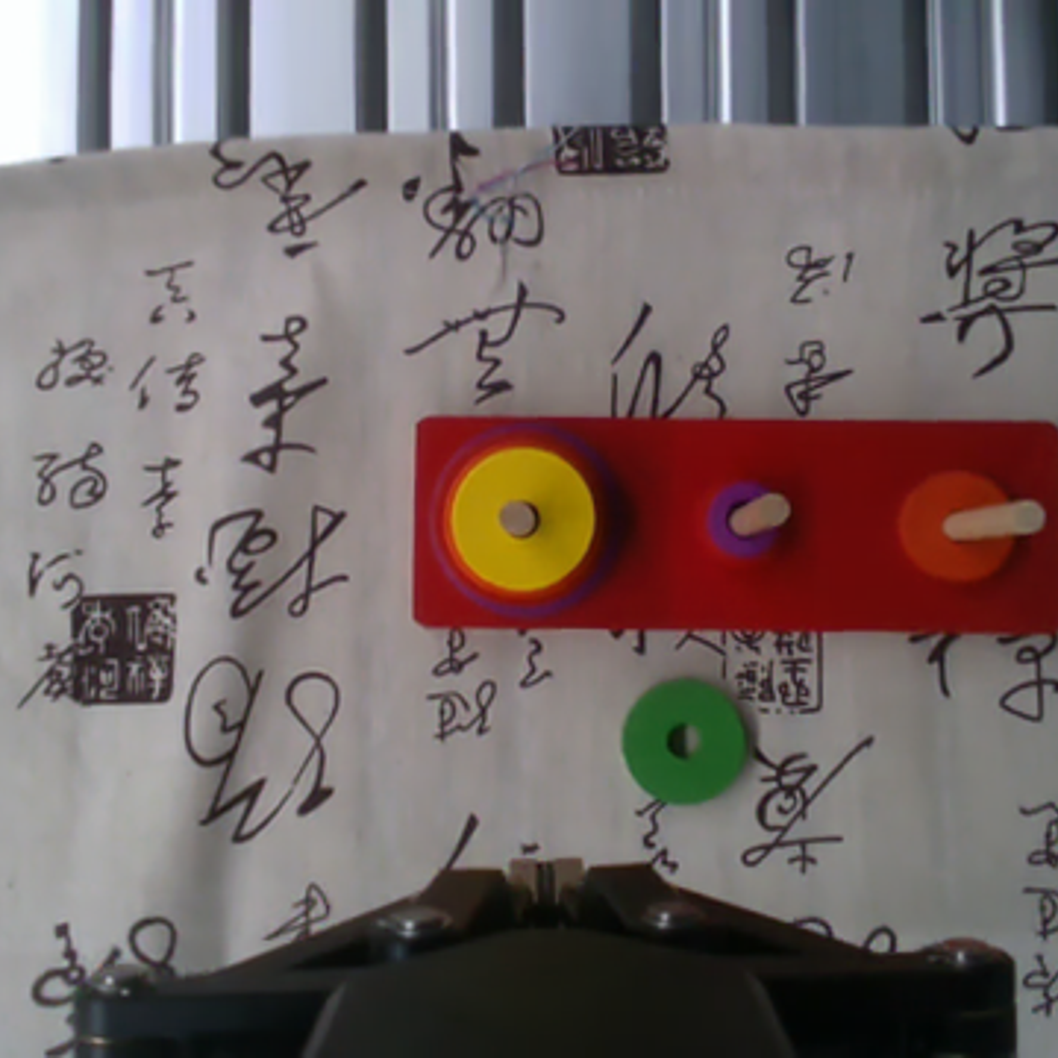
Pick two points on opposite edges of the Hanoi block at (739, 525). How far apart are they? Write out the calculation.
Physical size ≈ 5.7 cm
Opposite edges: (739, 628), (741, 422)
Size in the image = sqrt((741 - 739)^2 + (628 - 422)^2) = 206 px
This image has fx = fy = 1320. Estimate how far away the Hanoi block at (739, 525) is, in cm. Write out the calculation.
Depth = focal length * physical size / size in the image = 1320 * 5.7 / 206 = 36.5 cm
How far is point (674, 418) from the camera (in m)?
0.382
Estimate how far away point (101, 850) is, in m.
0.370
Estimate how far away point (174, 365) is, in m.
0.380
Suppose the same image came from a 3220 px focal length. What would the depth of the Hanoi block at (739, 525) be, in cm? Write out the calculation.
Depth = focal length * physical size / size in the image = 3220 * 5.7 / 206 = 89.1 cm
